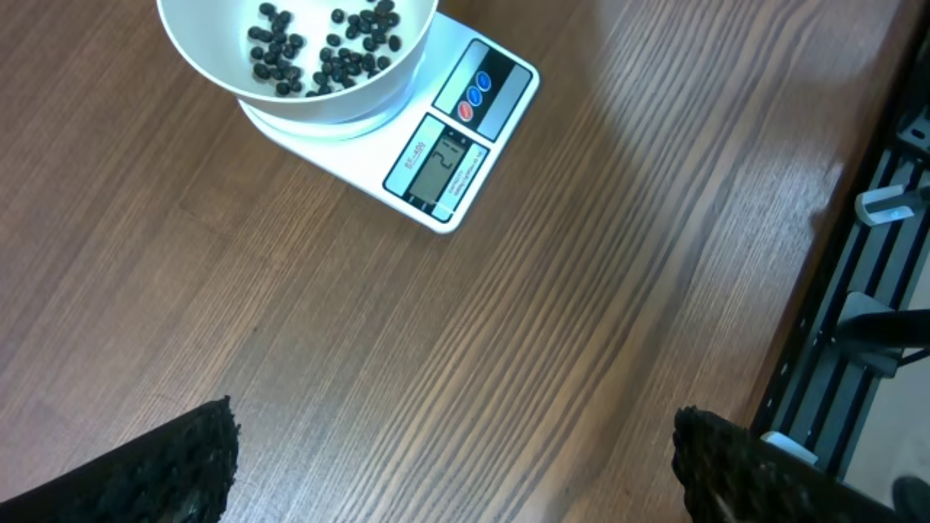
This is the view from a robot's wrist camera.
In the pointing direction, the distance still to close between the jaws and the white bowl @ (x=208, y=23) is 27 centimetres.
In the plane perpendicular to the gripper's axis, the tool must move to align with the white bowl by 17 centimetres left and 8 centimetres up.
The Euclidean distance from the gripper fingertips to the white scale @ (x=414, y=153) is 28 centimetres.
